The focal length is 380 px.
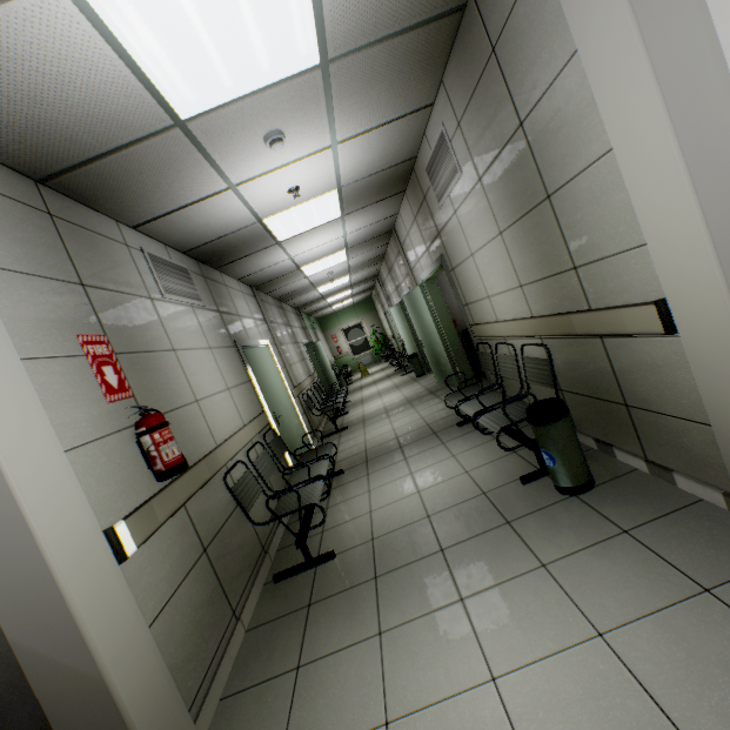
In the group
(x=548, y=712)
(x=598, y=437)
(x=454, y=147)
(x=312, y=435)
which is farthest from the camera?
(x=312, y=435)

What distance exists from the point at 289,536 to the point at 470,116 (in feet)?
13.5

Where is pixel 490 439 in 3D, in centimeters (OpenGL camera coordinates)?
(139, -82, -416)

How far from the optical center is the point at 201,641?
7.31 feet

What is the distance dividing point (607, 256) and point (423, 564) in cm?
224

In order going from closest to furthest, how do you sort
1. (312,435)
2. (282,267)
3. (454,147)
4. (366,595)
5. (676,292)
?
(676,292), (366,595), (454,147), (282,267), (312,435)

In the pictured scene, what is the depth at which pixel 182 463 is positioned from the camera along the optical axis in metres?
2.39

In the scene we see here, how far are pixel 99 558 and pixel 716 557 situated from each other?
2.87 meters

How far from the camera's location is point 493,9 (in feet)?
7.19

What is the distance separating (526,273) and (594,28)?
1.66 meters

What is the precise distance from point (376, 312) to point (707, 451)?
17748 millimetres

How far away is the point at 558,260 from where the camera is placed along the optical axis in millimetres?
2563

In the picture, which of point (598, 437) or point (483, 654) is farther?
point (598, 437)

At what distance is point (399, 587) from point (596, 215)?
2527mm

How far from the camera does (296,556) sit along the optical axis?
3.38 metres

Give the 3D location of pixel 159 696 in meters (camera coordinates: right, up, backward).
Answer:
(-0.96, -1.54, -1.78)

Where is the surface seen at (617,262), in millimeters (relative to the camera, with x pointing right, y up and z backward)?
(1389, 563, -2053)

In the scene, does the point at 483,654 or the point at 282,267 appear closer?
the point at 483,654

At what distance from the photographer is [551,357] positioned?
10.6 feet

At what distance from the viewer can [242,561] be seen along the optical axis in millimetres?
3019

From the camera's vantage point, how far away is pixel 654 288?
6.20 feet

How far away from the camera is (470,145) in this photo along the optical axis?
10.1 ft
